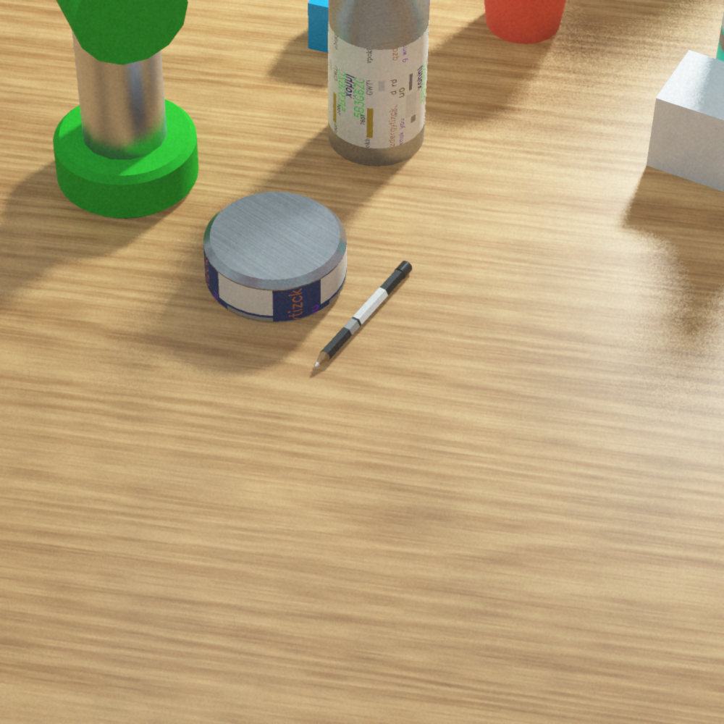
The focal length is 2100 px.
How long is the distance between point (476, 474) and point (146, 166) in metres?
0.294

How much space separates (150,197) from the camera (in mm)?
1290

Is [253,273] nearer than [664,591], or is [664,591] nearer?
[664,591]

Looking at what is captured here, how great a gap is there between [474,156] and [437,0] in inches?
6.63

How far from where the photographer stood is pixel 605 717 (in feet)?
3.444

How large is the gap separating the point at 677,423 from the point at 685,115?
221mm

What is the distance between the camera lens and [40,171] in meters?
1.332

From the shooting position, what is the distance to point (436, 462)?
116.6cm

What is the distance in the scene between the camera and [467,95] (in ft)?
4.567

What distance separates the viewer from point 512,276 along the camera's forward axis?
1.271 metres

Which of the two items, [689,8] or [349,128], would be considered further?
[689,8]

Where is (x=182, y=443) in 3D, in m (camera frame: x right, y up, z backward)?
(-0.100, -0.045, -1.173)

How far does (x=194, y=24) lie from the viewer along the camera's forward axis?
1.441 metres

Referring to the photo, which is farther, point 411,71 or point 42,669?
point 411,71

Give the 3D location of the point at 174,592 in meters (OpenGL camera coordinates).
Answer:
(-0.098, -0.121, -1.101)

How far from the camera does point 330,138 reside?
1.351 m

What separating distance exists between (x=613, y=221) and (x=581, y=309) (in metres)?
0.083
